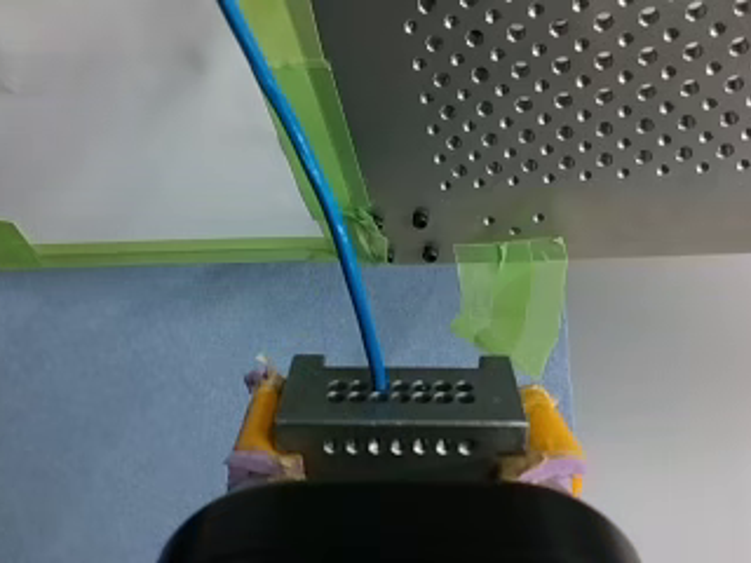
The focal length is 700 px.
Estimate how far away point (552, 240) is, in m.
0.440
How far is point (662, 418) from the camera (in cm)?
70.3
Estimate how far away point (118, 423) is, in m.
0.682
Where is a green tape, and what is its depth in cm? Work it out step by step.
Location: (512, 273)
Opposite edges: (461, 305), (562, 308)
Apparent size = sqrt((562 - 461)^2 + (308 - 305)^2) = 101 px
Real size: about 6.9 cm
Distance from the camera = focal length * real size / apparent size = 700 * 6.9 / 101 = 47.8 cm
